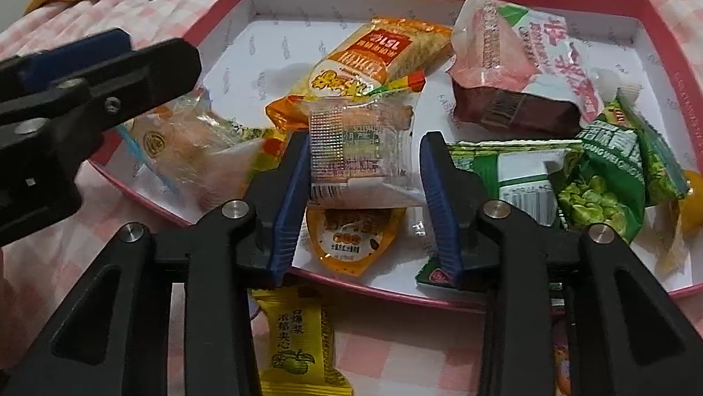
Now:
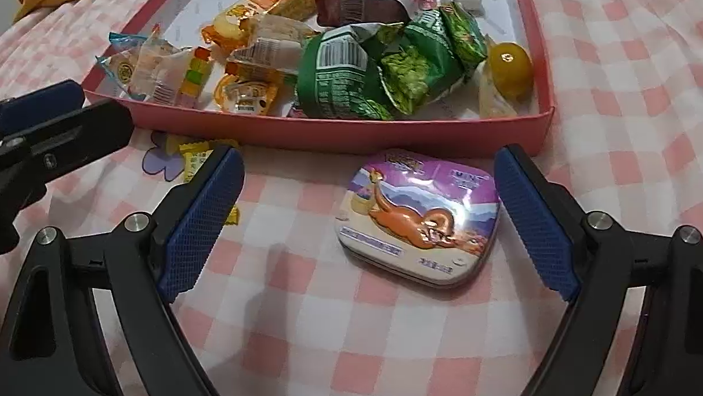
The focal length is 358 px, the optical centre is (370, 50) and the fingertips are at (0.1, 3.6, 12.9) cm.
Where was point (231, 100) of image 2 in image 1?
[328, 230]
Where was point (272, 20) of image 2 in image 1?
[392, 110]
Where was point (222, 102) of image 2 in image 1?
[314, 227]
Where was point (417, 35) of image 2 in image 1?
[608, 165]
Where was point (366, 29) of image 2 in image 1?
[553, 161]
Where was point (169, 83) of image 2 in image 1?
[220, 192]
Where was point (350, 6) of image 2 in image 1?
[502, 99]
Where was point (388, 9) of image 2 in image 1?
[558, 112]
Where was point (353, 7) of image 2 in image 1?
[505, 101]
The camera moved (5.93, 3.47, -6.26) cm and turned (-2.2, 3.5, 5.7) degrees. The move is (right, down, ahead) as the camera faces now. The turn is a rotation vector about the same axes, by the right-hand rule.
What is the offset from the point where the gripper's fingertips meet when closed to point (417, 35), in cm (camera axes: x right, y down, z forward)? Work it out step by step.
Match in image 1: (608, 165)
Lens distortion: too large to triangulate
Depth: about 17.0 cm
Right of the camera = (x - centre x) * depth / focal length = (417 - 370) * 17.0 / 358 = 2.2 cm
Down from the camera = (y - centre y) * depth / focal length = (35 - 50) * 17.0 / 358 = -0.7 cm
Offset = (right, down, depth) - fingertips = (2.2, -0.7, 17.0) - (0.1, 3.6, 12.9) = (2.1, -4.3, 4.1) cm
Between the fingers? no
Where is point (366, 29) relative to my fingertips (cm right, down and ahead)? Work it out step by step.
Match in image 1: (553, 161)
Lens distortion: too large to triangulate
Depth: about 16.9 cm
Right of the camera = (x - centre x) * depth / focal length = (366 - 370) * 16.9 / 358 = -0.2 cm
Down from the camera = (y - centre y) * depth / focal length = (29 - 50) * 16.9 / 358 = -1.0 cm
Offset = (right, down, depth) - fingertips = (-0.2, -1.0, 16.9) - (0.1, 3.6, 12.9) = (-0.3, -4.6, 4.0) cm
Between the fingers? no
